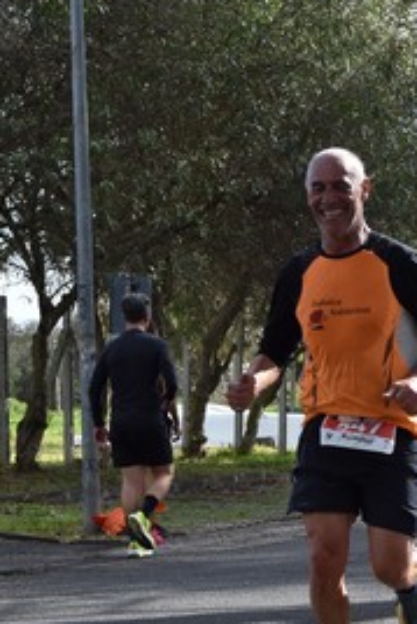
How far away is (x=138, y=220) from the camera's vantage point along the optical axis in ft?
83.3

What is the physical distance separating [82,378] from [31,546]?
181 cm

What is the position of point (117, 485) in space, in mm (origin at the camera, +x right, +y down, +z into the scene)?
(-1075, 2049, 22819)

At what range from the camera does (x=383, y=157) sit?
2659 centimetres

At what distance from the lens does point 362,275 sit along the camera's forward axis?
635 cm

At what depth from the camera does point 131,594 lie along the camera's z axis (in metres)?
11.2

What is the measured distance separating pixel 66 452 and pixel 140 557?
1245 centimetres

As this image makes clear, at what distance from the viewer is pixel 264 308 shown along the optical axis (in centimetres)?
3397

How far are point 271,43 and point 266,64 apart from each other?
271mm

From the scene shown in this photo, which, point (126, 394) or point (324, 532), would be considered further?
point (126, 394)

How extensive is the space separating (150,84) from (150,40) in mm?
863

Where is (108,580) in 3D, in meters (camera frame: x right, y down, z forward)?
(-0.64, 1.70, 12.21)

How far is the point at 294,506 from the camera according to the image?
21.3ft

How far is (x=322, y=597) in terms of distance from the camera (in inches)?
258

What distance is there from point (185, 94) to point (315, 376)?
17.6 m

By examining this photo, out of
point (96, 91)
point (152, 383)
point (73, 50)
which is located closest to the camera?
point (152, 383)

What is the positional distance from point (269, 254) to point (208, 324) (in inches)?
328

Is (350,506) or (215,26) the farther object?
(215,26)

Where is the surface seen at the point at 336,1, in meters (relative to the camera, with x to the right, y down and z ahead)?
(1.84, -4.44, 28.02)

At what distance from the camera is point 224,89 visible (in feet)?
81.9

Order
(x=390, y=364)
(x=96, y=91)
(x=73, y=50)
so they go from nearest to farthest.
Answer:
(x=390, y=364) < (x=73, y=50) < (x=96, y=91)

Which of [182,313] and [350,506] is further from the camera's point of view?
[182,313]

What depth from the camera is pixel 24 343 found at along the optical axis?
77928mm
